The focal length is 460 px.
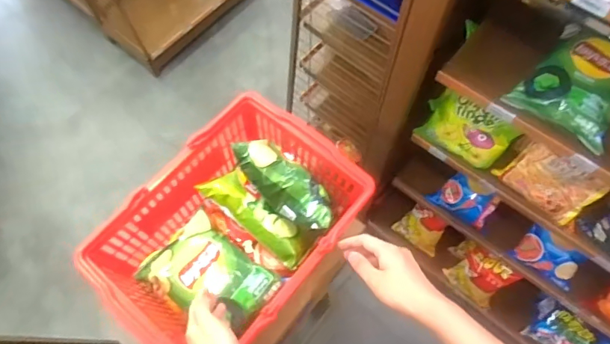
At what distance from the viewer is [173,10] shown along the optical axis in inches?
79.64

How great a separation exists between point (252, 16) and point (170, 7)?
39.7 centimetres

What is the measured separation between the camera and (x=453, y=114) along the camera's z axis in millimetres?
945

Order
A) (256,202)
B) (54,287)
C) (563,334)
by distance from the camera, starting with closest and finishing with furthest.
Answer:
(256,202)
(563,334)
(54,287)

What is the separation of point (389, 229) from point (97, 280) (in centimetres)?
102.2

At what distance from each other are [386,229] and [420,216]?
13.4 cm

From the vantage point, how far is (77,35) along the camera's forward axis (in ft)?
6.916

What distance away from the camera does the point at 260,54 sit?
2192mm

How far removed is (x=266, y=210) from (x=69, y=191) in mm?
1390

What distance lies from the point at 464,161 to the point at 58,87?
1770 mm

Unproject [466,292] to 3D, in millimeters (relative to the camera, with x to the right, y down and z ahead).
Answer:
(505, 379, 1461)

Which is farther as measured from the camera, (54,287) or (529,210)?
(54,287)

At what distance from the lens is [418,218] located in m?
1.466

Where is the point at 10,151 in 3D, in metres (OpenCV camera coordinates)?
(-1.192, -0.083, 1.867)

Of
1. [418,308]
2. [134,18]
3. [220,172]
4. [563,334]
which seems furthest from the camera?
[134,18]

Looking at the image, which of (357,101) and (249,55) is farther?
(249,55)

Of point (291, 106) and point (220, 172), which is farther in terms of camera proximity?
point (291, 106)

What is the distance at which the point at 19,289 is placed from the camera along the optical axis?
170.8cm

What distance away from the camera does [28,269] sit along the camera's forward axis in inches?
68.88

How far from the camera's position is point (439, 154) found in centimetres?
107.5

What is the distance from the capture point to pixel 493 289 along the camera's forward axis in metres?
1.346

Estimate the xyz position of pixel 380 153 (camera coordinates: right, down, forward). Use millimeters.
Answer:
(183, -45, 1132)

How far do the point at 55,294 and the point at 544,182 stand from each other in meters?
1.726
